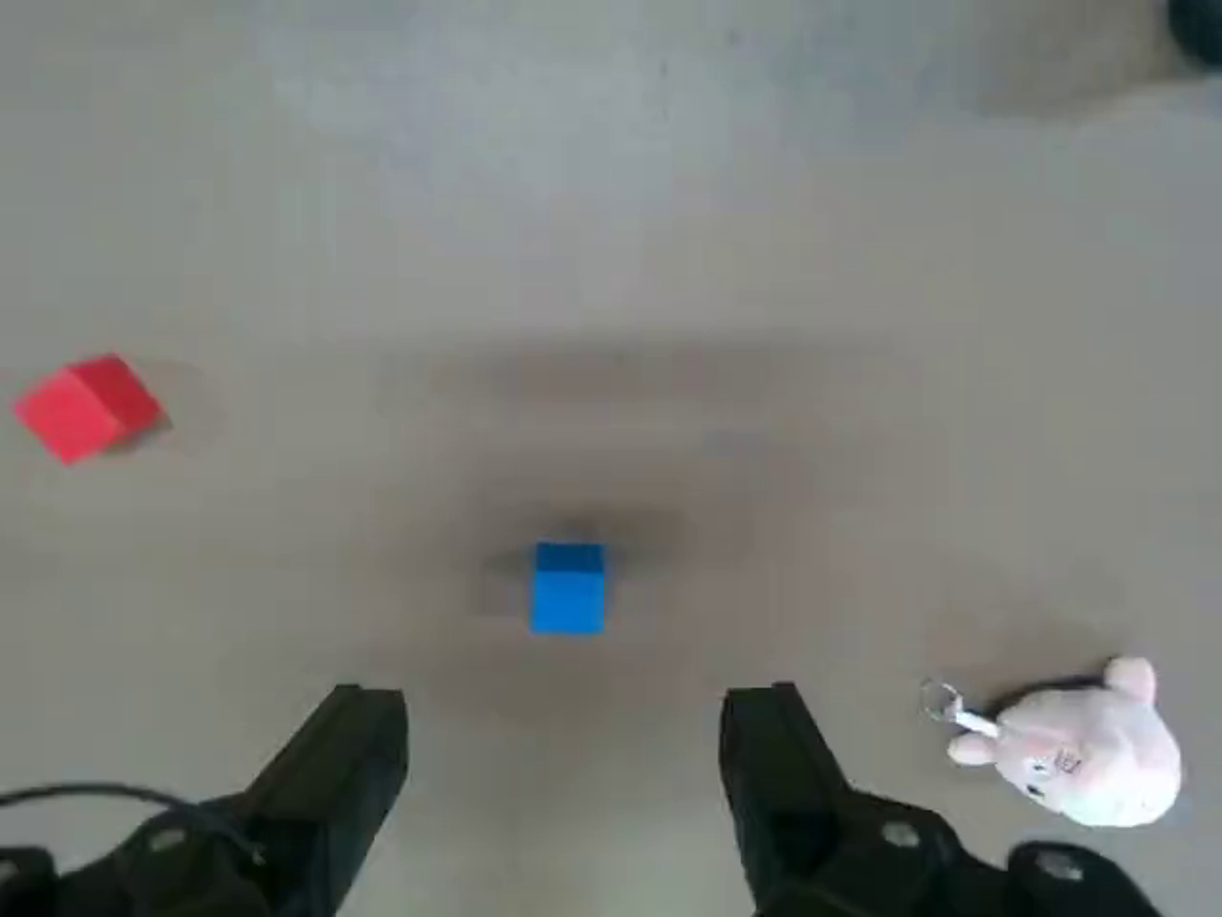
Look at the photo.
Which of the blue block at pixel (566, 606) or the red block at pixel (90, 405) has the larger y coordinate if y increases downward in the image?
a) the blue block
b) the red block
-> a) the blue block
Which way should the red block at pixel (90, 405) slide to reach the nearer side edge of the photo, left or right?
a) left
b) right
-> a) left
Suppose a robot must pull the red block at pixel (90, 405), not push it, so it ends up further off-centre in the image. Which side of the red block at pixel (90, 405) should the gripper hold, left or right?
a) left
b) right
-> a) left
